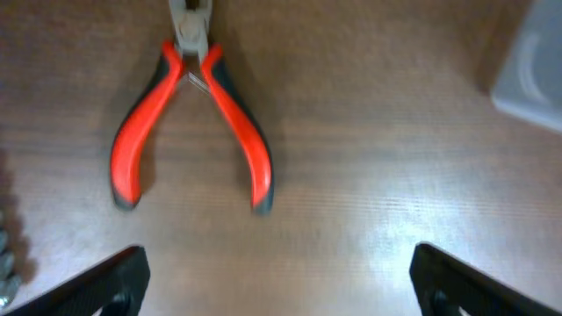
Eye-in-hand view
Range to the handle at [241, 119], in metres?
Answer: 0.125 metres
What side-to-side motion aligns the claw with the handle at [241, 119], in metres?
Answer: Left: 0.017 metres
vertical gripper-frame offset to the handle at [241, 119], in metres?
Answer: Up: 0.033 metres
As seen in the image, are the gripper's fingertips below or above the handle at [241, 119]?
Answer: Below
